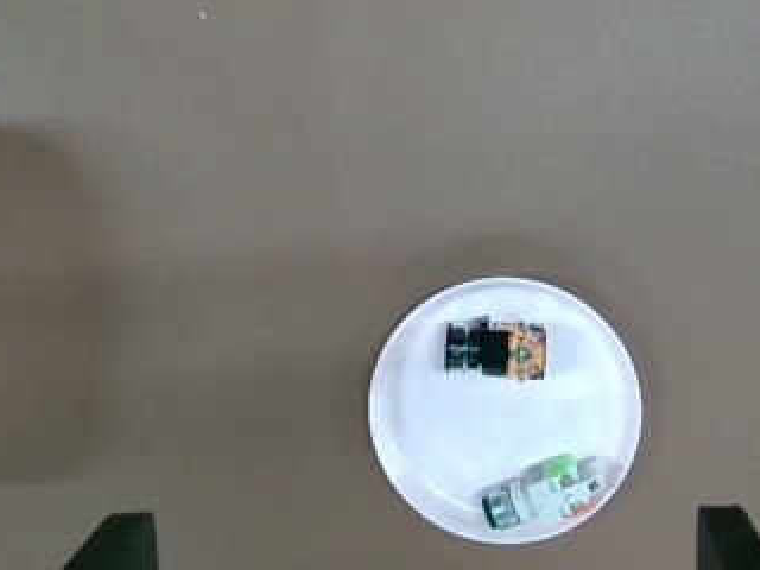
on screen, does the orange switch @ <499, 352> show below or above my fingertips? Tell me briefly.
The orange switch @ <499, 352> appears above the fingertips in the photo.
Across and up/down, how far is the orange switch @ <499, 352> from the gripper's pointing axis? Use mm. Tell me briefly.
It's 23 mm to the right and 95 mm down.
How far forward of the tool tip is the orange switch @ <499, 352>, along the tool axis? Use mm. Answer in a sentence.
Projected onto the approach axis, the distance from the fingertips to the orange switch @ <499, 352> comes to 431 mm.
